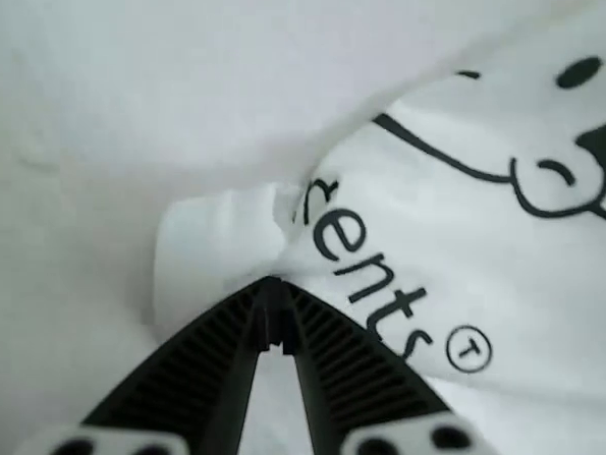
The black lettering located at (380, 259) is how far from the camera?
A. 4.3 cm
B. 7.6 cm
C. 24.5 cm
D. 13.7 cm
D.
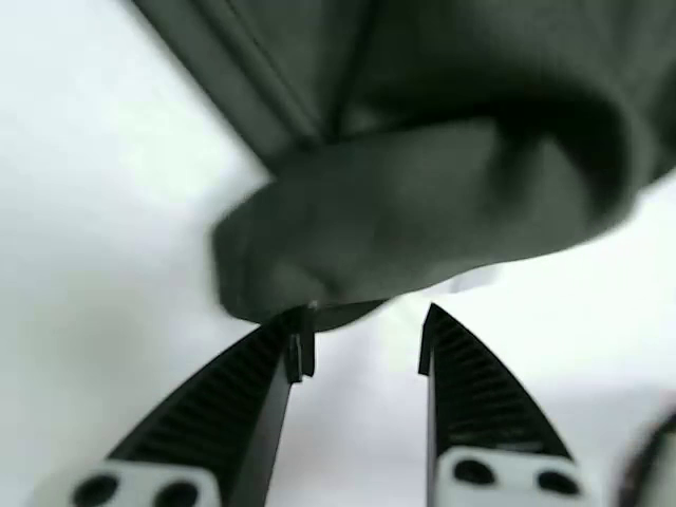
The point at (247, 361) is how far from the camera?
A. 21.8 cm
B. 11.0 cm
B.
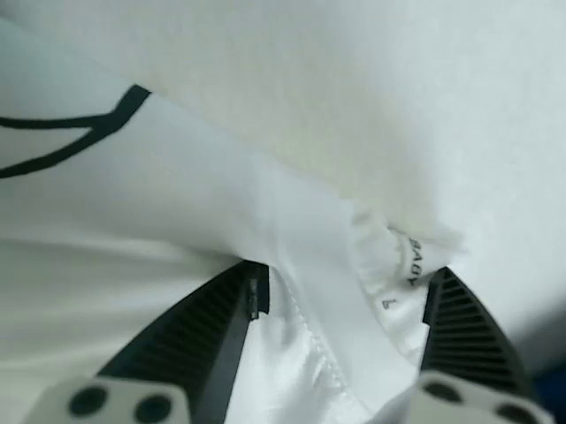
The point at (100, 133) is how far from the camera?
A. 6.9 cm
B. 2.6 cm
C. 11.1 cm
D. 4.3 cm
C.
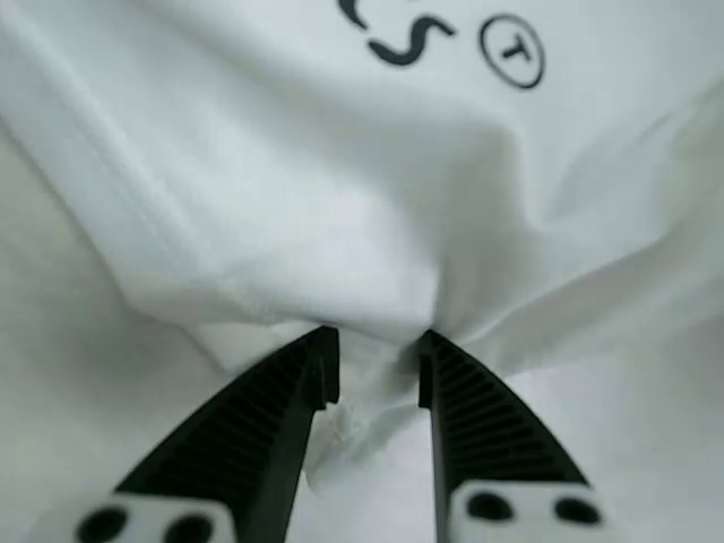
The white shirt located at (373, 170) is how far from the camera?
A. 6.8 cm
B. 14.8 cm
B.
